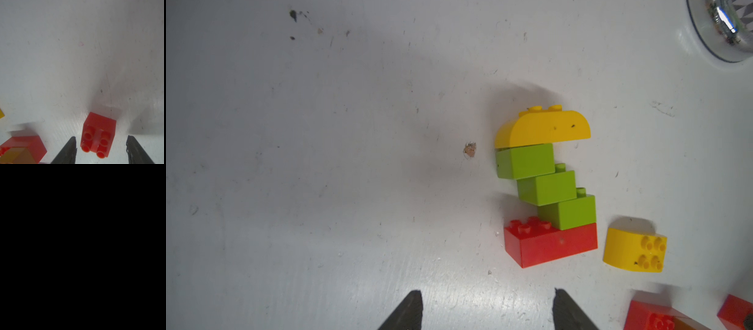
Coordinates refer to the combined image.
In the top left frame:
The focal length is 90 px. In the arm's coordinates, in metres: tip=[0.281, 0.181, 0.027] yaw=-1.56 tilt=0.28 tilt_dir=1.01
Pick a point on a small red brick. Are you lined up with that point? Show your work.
Small red brick: pixel (99, 133)
Going straight down, the gripper lands at: (99, 139)
Error right in the picture ≈ 0.000 m
Error up in the picture ≈ 0.010 m
Picture right, in the arm's axes = (cos(yaw), sin(yaw)) = (cos(-1.56), sin(-1.56)) = (0.011, -1.000)
Picture up, in the arm's axes = (-sin(yaw), cos(yaw)) = (1.000, 0.011)
Move = error right × picture right + error up × picture up = 0.000 × (0.011, -1.000) + 0.010 × (1.000, 0.011) = (0.010, 0.000) m
Target = tip + move = (0.281, 0.181) + (0.010, 0.000) = (0.291, 0.181) m
Distance to move = √(0.010² + 0.000²) = 0.010 m
Lined up (within 0.02 m)? 0.010 < 0.02, so yes
